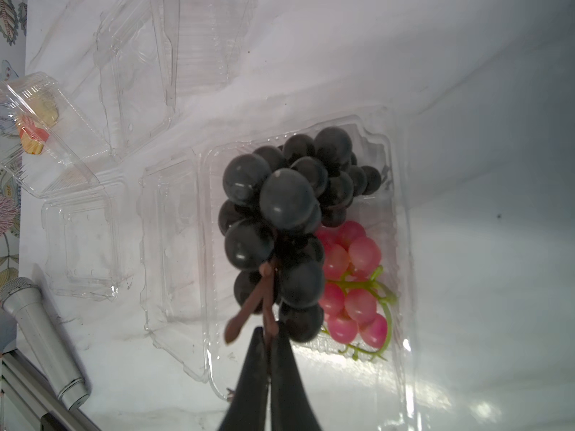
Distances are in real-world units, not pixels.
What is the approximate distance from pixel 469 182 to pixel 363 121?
0.076 meters

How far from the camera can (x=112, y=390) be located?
0.310 metres

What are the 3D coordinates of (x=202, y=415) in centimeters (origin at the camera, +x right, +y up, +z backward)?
(-8.9, -19.3, -24.9)

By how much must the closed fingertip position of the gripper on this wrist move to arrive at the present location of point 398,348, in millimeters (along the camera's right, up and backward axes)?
(85, -38, -82)

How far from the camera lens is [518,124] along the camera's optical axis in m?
0.152

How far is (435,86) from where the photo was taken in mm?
166

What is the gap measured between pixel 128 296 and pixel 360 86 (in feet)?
1.101

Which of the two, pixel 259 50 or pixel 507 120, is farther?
pixel 259 50

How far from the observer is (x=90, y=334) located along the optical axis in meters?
0.330

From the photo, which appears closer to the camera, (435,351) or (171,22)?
(435,351)

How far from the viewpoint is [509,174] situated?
154mm

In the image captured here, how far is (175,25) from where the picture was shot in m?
0.254

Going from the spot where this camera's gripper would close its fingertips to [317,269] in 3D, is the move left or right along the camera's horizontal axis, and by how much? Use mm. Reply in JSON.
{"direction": "right", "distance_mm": 20}

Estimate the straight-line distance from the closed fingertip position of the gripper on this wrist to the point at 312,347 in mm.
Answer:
120

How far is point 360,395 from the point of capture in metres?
0.188

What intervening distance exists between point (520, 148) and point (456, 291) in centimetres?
8.6

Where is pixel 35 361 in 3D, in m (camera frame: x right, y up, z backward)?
(-0.459, -0.249, -0.404)

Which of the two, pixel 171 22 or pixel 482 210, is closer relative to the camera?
pixel 482 210

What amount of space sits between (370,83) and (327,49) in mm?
45

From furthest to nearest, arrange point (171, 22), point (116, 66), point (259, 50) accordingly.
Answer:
point (116, 66)
point (171, 22)
point (259, 50)

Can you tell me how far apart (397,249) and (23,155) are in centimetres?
63.6

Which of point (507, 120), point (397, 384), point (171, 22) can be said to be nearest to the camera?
point (507, 120)

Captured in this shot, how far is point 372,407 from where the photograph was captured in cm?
18.5

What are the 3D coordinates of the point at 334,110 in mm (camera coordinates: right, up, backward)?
(36, 77, -190)

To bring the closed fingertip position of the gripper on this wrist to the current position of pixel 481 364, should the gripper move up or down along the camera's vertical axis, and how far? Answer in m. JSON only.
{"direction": "down", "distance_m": 0.036}

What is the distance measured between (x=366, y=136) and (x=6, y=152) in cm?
70.2

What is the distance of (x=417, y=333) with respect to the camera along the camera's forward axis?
0.569 ft
